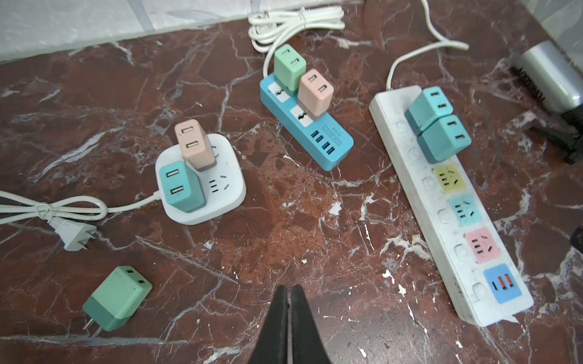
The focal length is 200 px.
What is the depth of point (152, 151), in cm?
29.6
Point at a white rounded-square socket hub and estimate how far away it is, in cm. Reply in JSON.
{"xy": [231, 196], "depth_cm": 25.3}
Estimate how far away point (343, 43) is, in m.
0.383
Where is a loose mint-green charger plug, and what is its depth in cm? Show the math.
Pixel: (117, 297)
Edge pixels: (97, 288), (130, 317)
Span in the image = sqrt((130 - 97)^2 + (317 - 288)^2) = 44 px
Physical span ≈ 4.5 cm
Distance from the camera = focal length * physical span / span in the image = 200 * 4.5 / 44 = 20.5 cm
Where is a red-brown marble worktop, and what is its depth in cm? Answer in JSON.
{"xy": [315, 240], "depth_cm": 27.2}
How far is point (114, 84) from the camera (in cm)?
32.7
